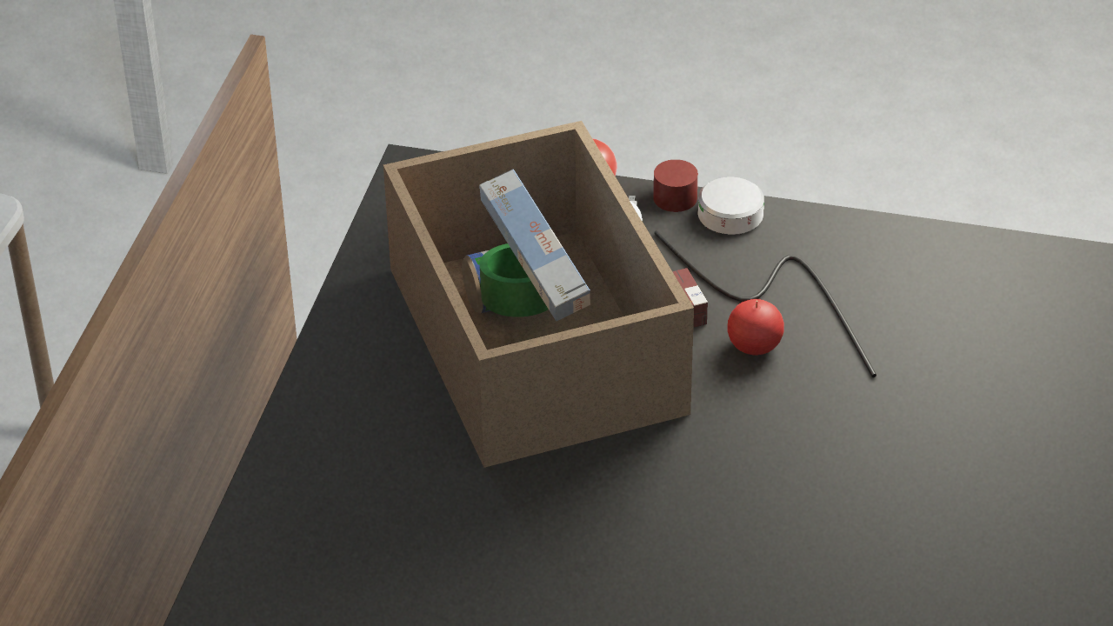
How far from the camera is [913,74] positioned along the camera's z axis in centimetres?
472.0

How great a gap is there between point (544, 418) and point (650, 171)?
1.585 m

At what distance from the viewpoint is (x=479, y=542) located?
9.542 ft

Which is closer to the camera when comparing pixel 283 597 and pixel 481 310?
pixel 283 597

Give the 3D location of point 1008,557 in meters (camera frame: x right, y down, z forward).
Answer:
(0.508, 0.275, 2.881)

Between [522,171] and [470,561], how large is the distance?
56.9 centimetres

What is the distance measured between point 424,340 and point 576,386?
0.275 metres

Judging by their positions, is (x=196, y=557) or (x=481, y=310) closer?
(x=196, y=557)

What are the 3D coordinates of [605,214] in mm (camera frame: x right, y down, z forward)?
(61, -122, 3164)

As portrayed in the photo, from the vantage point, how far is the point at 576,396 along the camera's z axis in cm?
297.7

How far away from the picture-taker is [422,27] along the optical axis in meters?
4.851

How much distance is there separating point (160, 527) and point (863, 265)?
95.8cm

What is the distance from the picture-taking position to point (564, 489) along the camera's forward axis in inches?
116.93

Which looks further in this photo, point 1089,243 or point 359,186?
point 359,186

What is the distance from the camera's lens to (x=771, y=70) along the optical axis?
473.3cm

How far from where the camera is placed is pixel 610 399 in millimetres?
2999

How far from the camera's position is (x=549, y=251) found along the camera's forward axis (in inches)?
119.35
